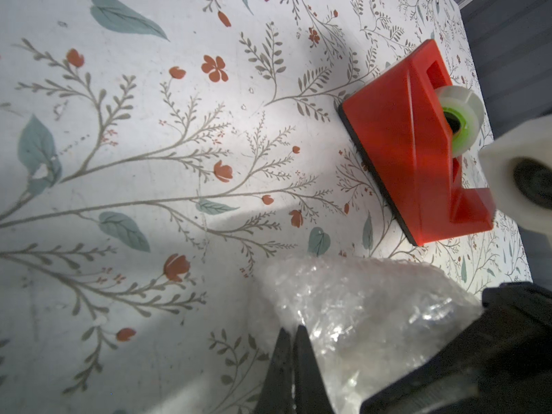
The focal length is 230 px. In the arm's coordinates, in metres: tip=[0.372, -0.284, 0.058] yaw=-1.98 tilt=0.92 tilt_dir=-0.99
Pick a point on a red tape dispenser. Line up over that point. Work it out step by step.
Red tape dispenser: pixel (402, 143)
Going straight down, the gripper lands at: (249, 322)
Gap right in the picture ≈ 0.107 m
Gap up in the picture ≈ 0.116 m
Picture right, in the arm's axes = (cos(yaw), sin(yaw)) = (cos(-1.98), sin(-1.98)) = (-0.398, -0.917)
Picture up, in the arm's axes = (-sin(yaw), cos(yaw)) = (0.917, -0.398)
Move = gap right × picture right + gap up × picture up = 0.107 × (-0.398, -0.917) + 0.116 × (0.917, -0.398) = (0.064, -0.144) m
Goal = tip + move = (0.372, -0.284) + (0.064, -0.144) = (0.436, -0.428) m
Length of the move = √(0.064² + (-0.144)²) = 0.158 m
Lined up to begin with (within 0.02 m)? 0.158 ≥ 0.02, so no
